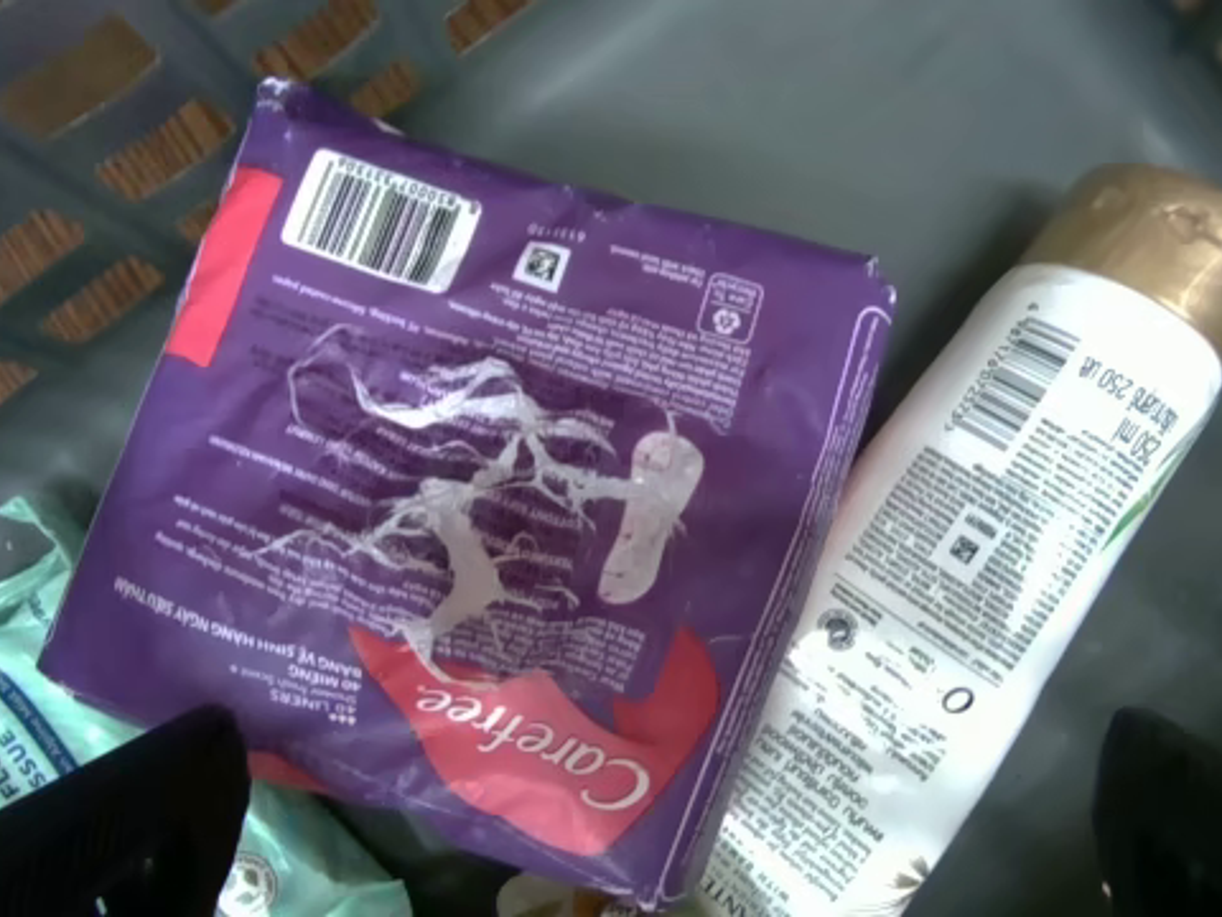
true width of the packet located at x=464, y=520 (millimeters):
121
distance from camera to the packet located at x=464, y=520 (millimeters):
137
